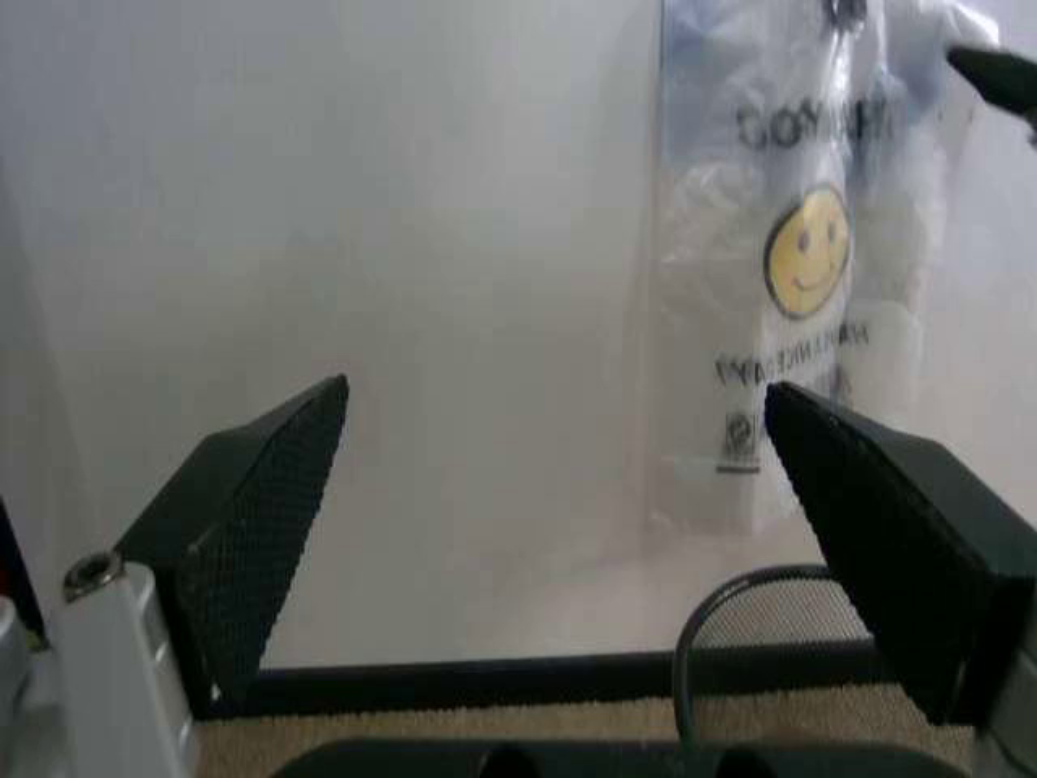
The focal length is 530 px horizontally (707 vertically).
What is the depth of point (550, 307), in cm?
49.2
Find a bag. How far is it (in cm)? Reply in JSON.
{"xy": [796, 290], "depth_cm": 43.6}
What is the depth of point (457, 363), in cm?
50.5
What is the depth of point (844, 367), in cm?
51.8
